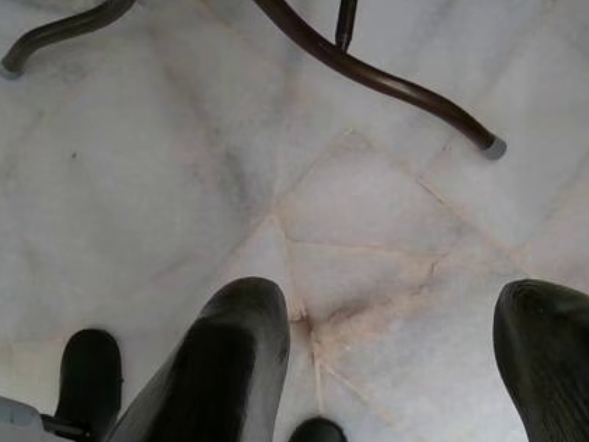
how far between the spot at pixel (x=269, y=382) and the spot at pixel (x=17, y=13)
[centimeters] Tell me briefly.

~85.7 centimeters

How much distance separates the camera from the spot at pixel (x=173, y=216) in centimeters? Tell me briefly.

It's roughly 71.2 centimeters from the lens.

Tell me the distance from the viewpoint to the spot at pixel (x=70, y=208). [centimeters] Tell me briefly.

Close to 72.8 centimeters.

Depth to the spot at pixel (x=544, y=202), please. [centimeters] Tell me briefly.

Depth: 67.2 centimeters.

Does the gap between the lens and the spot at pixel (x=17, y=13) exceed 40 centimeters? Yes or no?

Yes

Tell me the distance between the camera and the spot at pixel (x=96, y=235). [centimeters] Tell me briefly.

Roughly 71.6 centimeters.

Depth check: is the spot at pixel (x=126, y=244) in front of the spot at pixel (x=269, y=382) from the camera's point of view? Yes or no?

No

